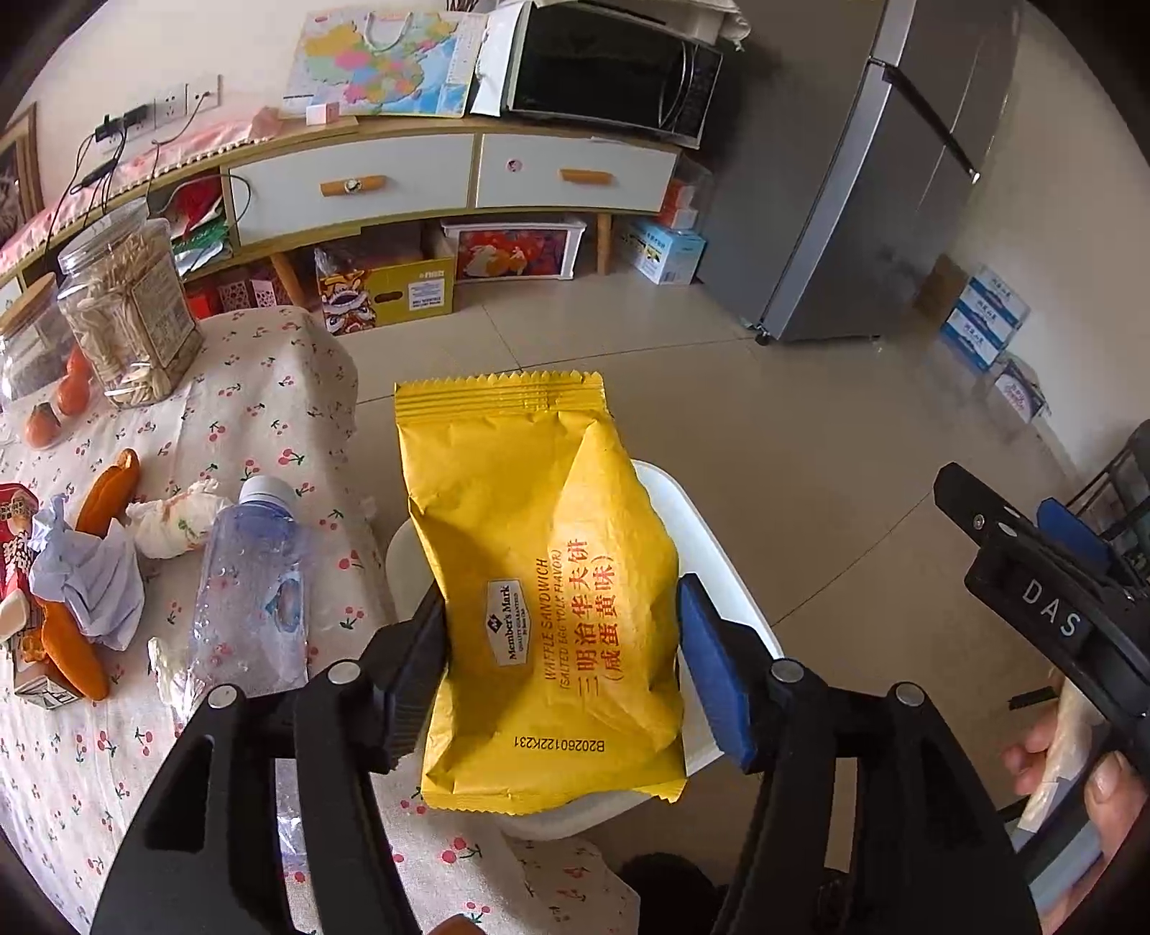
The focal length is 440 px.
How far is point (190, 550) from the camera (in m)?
0.168
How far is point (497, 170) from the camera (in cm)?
72.2
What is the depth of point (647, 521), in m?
0.110
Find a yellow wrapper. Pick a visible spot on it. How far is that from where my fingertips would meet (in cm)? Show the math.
Where the fingertips would meet: at (565, 591), depth ≈ 13.1 cm
Yellow wrapper: at (548, 550), depth ≈ 11.1 cm
Forward = object depth - fingertip depth = 11.1 - 13.1 = -2.0 cm
Right of the fingertips ≈ -0.4 cm
Down from the fingertips ≈ -1.6 cm
Total distance = sqrt(forward^2 + right^2 + down^2) = sqrt((-2.0)^2 + (-0.4)^2 + (-1.6)^2) = 2.6 cm
